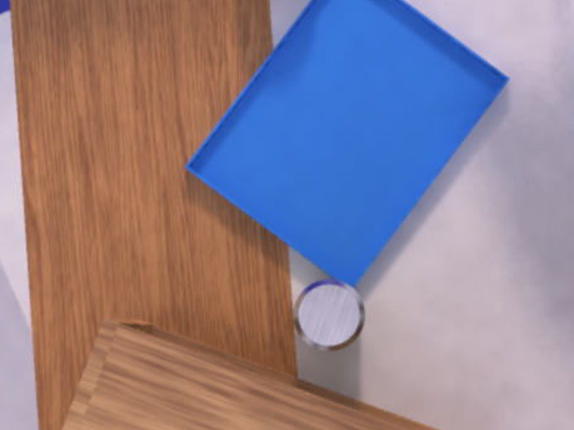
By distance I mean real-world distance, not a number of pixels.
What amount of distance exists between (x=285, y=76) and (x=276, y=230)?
0.129m

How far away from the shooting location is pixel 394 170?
1.154 m

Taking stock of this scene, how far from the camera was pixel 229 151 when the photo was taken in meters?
1.159

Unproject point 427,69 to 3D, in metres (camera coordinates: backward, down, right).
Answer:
(-1.160, -0.121, 0.117)

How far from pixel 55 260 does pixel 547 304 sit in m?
0.410

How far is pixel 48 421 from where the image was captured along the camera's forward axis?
1.148m

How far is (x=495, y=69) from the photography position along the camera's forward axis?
1148 millimetres

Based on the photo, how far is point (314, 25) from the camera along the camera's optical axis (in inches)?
45.91

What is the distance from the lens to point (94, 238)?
3.804ft

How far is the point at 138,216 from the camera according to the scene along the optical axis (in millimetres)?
1160

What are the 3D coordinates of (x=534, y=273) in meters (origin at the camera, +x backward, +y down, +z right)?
(-1.146, 0.048, 0.206)

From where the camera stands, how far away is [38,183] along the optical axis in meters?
1.165
